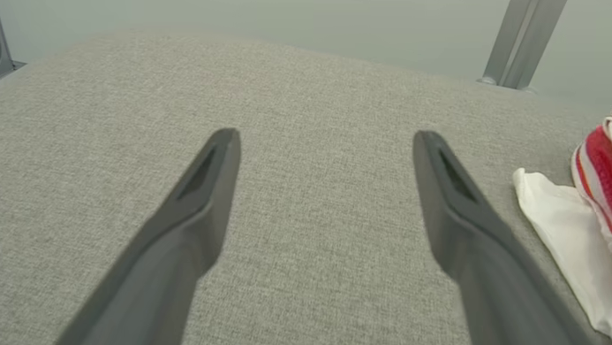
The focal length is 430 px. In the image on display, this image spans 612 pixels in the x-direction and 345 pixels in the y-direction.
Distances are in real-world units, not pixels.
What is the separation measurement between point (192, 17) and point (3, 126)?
52.2 cm

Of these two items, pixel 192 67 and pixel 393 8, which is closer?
pixel 192 67

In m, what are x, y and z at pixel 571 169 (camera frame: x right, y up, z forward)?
(0.192, 0.002, 0.307)

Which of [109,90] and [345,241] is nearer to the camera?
[345,241]

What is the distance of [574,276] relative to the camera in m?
0.235

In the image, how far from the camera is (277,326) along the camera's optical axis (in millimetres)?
206

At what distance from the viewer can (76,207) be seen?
247mm

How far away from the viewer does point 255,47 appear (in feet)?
1.439

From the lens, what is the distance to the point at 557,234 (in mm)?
252

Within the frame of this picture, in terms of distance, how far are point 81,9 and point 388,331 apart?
84.3cm

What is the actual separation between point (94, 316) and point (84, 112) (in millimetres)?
294

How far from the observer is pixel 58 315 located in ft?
0.662

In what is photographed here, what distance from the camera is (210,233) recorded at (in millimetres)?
85

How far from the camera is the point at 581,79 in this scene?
0.680 meters

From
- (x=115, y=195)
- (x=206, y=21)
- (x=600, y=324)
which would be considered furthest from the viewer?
(x=206, y=21)

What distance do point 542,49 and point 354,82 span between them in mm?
453

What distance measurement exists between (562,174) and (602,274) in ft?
0.294

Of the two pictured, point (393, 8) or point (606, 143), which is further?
point (393, 8)

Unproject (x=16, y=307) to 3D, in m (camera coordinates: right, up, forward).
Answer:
(-0.132, -0.061, 0.203)

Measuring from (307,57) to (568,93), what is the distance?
20.19 inches

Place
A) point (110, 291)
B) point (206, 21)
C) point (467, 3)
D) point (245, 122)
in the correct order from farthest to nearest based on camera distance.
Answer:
point (206, 21) → point (467, 3) → point (245, 122) → point (110, 291)

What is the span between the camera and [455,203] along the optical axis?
82mm

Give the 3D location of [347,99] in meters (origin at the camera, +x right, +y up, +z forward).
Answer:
(0.035, 0.061, 0.356)
